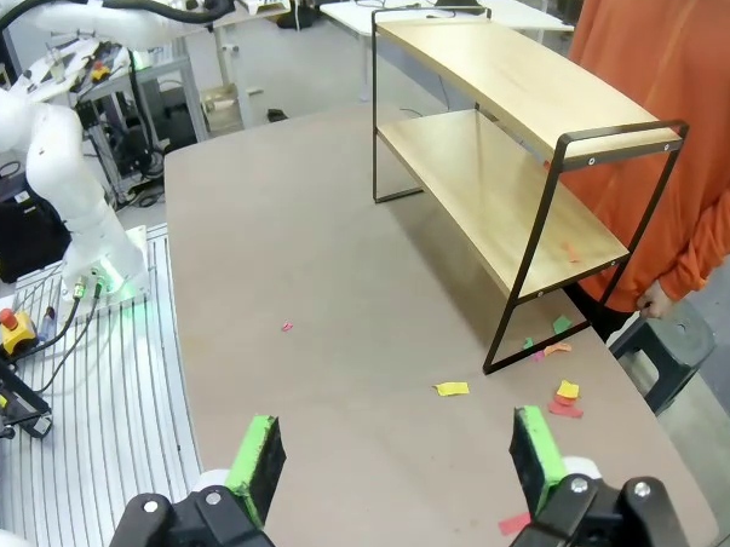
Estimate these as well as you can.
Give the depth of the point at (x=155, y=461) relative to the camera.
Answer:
approx. 62.5 centimeters
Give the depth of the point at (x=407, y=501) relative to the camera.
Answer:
approx. 46.6 centimeters
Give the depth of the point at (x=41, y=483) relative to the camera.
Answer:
approx. 57.1 centimeters
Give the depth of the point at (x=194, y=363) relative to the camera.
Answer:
approx. 59.6 centimeters
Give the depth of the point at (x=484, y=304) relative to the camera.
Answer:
approx. 65.7 centimeters
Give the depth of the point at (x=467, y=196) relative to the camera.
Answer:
approx. 57.6 centimeters
